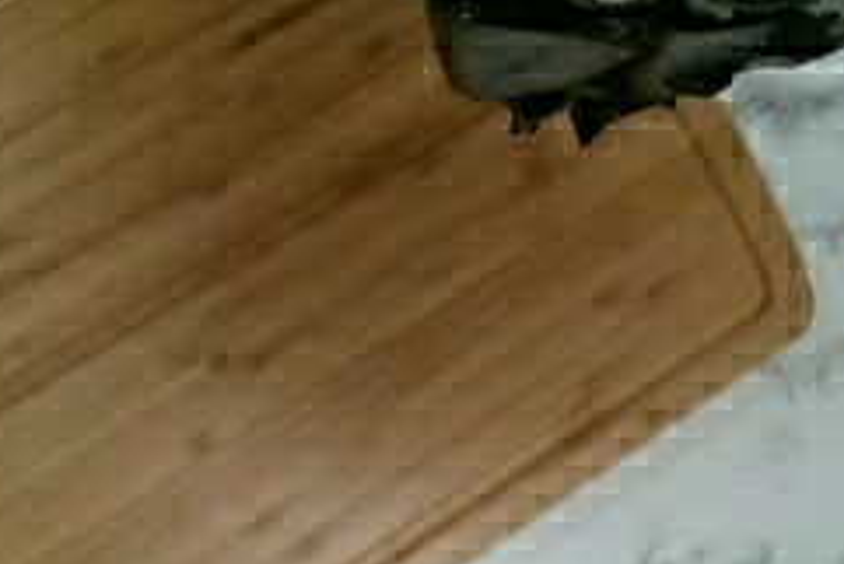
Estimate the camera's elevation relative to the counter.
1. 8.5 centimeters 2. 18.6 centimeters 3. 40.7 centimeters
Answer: 3.
